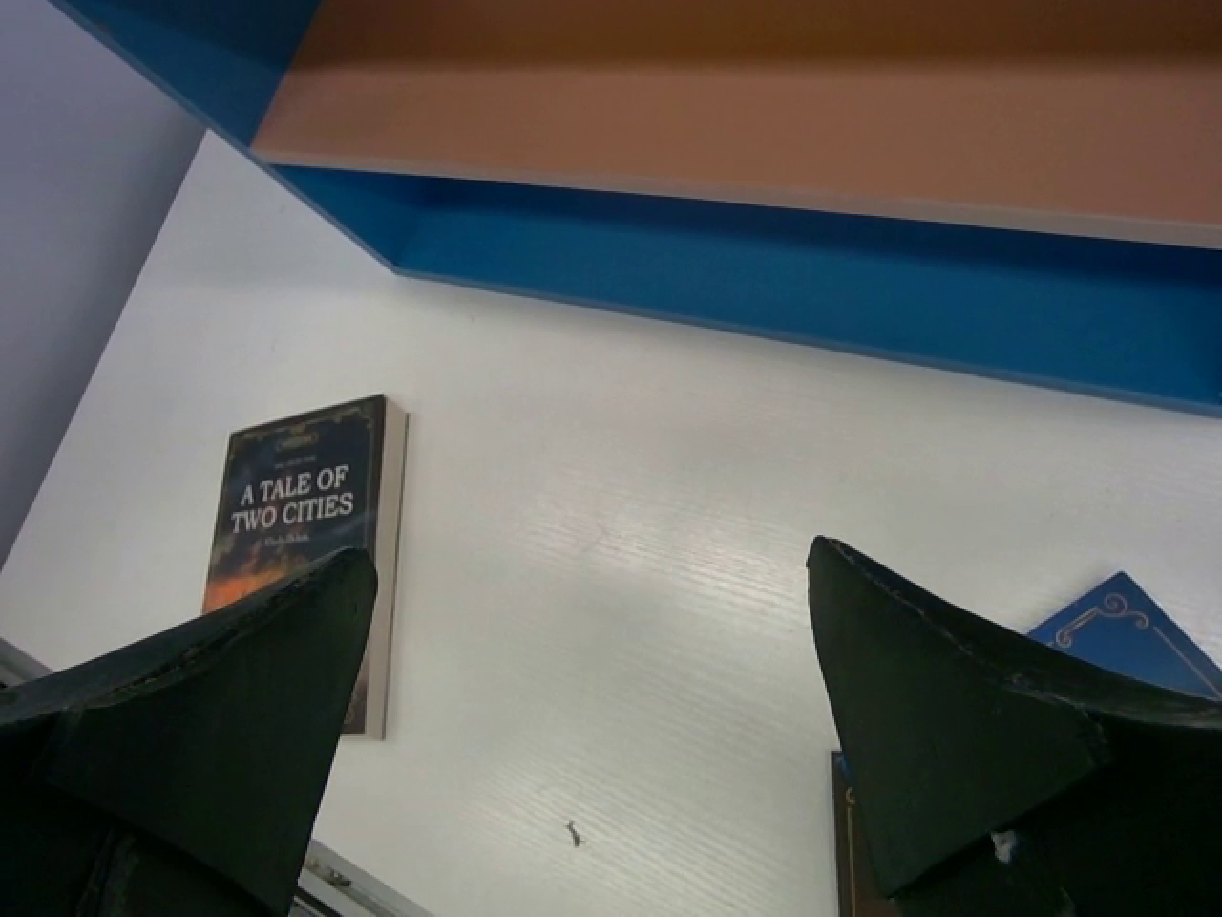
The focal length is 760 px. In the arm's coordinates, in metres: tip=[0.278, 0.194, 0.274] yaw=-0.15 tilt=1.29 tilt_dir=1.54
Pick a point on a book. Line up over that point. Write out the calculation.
Book: at (312, 486)
Where the gripper would land: (806, 685)
Offset right in the image ≈ -0.299 m
Offset up in the image ≈ 0.136 m
Image right, in the arm's axes = (cos(yaw), sin(yaw)) = (cos(-0.15), sin(-0.15)) = (0.989, -0.149)
Image up, in the arm's axes = (-sin(yaw), cos(yaw)) = (0.149, 0.989)
Move = offset right × image right + offset up × image up = -0.299 × (0.989, -0.149) + 0.136 × (0.149, 0.989) = (-0.275, 0.179) m
Target = tip + move = (0.278, 0.194) + (-0.275, 0.179) = (0.003, 0.373) m
Distance to move = √((-0.275)² + 0.179²) = 0.328 m
Lined up before the move (within 0.02 m)? 0.328 ≥ 0.02, so no
